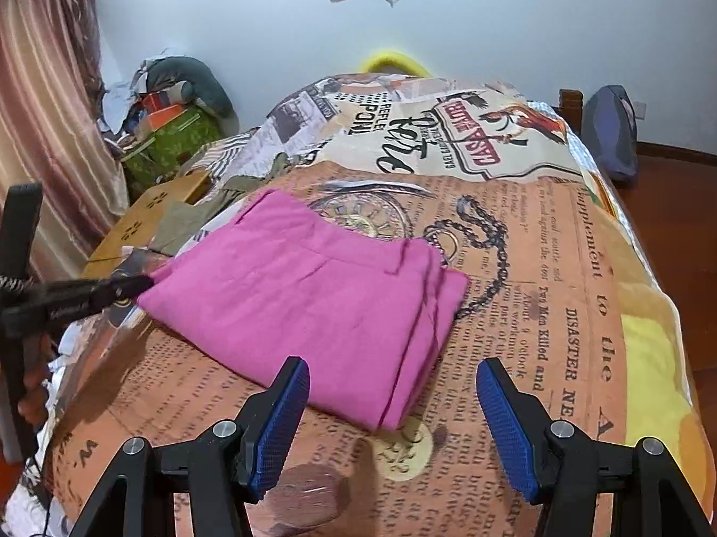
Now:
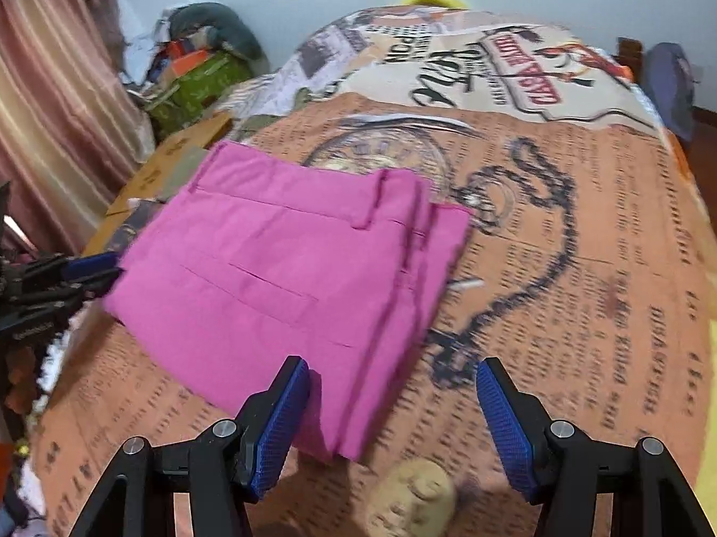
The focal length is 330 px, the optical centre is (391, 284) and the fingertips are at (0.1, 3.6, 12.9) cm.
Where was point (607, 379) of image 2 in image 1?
[533, 358]
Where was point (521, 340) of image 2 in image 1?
[467, 338]
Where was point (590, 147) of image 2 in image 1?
[520, 198]
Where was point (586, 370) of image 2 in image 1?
[516, 353]
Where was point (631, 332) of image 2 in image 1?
[550, 326]
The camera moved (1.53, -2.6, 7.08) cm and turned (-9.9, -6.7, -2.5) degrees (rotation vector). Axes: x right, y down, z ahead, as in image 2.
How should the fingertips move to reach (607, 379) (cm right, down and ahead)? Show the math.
Same point in image 1: (533, 358)
Lens distortion: too large to triangulate
Depth by eye ≈ 13.1 cm
Right of the camera ≈ 10.6 cm
Down from the camera ≈ 4.7 cm
From the fingertips = (right, down, depth) - fingertips = (10.6, 4.7, 13.1) - (0.1, 3.6, 12.9) = (10.5, 1.1, 0.2) cm
Is that point where the fingertips would close? no
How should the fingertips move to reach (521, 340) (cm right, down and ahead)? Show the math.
Same point in image 1: (467, 338)
Lens distortion: small
Without the rotation = (467, 338) rotated by (9.9, 6.7, 2.5) degrees = (506, 285)
Shift in y = 285 - 340 = -55 px
Pixels from centre = 285 - 284 = 1 px
Depth = (focal length * move down - pixels from centre * move ahead) / shift = (330 * (-2.6) - 1 * 7.08) / (-55) = (-858 - 7.08) / (-55) = -865.08 / (-55) = 15.7 cm
Right of the camera ≈ 6.6 cm
Down from the camera ≈ 2.9 cm
From the fingertips = (right, down, depth) - fingertips = (6.6, 2.9, 15.7) - (0.1, 3.6, 12.9) = (6.5, -0.7, 2.8) cm
Is that point where the fingertips would close? no
